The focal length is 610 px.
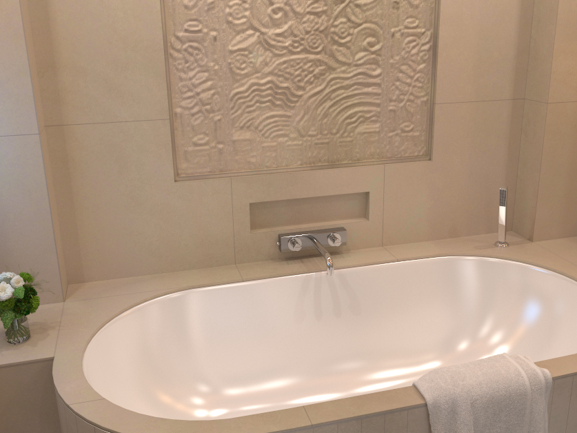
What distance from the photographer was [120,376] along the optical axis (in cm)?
205

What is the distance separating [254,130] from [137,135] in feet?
1.43

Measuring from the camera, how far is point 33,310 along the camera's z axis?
1.91 meters

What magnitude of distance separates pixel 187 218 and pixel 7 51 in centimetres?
84

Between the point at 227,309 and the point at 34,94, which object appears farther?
the point at 227,309

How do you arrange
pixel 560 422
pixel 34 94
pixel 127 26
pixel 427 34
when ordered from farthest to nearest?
pixel 427 34, pixel 127 26, pixel 34 94, pixel 560 422

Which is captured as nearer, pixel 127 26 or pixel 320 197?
pixel 127 26

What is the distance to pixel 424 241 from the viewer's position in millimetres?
2669

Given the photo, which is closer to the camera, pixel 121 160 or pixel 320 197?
pixel 121 160

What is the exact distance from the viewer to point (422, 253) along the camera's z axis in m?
2.54

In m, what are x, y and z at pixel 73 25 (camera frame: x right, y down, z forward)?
(-0.72, -0.64, 2.06)

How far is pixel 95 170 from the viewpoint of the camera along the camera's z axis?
222cm

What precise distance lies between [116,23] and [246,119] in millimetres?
570

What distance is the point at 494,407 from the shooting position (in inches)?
62.5

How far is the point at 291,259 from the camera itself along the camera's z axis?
2510 mm

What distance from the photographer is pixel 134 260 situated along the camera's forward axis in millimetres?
2361

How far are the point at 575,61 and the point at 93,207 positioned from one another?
77.4 inches

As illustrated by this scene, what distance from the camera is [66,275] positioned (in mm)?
2312

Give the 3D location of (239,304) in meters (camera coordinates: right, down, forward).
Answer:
(-0.19, 0.33, 2.33)

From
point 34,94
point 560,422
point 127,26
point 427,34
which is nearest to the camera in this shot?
point 560,422

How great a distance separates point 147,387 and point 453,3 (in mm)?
1839

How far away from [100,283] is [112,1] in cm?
102

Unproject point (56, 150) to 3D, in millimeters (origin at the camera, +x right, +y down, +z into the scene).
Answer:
(-814, -232, 2169)
